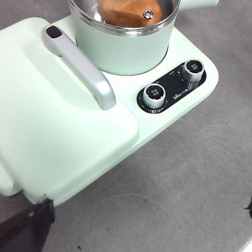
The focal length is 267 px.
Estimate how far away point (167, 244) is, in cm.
38.1
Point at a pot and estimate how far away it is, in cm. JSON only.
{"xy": [122, 48], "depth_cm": 36.9}
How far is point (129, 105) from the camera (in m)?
0.402
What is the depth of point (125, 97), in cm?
40.6
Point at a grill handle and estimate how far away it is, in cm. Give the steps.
Position in the image: (80, 67)
Edges: (45, 27), (113, 104)
Size in pixels = √((113 - 45)² + (104 - 27)²) = 103 px
Physical size ≈ 13.5 cm
Depth = focal length × physical size / size in pixels = 267 × 13.5 / 103 = 35.0 cm
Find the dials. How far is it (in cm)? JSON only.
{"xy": [154, 97], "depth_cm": 39.5}
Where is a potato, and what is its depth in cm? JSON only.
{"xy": [128, 10], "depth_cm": 37.1}
